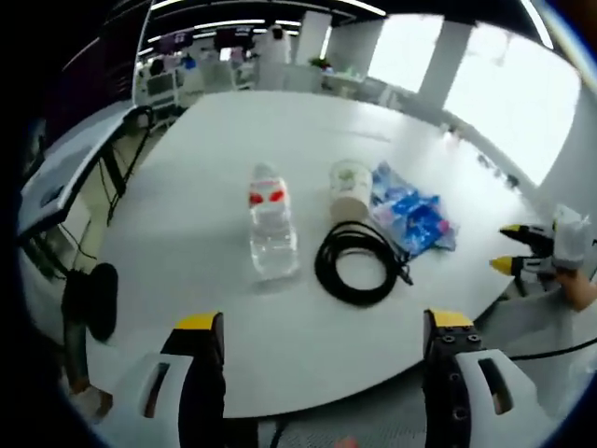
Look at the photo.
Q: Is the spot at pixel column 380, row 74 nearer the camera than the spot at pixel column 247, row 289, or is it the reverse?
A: the spot at pixel column 247, row 289
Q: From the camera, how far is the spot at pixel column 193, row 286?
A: about 18.4 cm
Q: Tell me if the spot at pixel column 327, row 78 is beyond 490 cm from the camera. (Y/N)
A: N
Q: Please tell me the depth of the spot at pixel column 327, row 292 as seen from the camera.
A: about 21.6 cm
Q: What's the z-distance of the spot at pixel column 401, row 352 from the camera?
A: about 18.0 cm
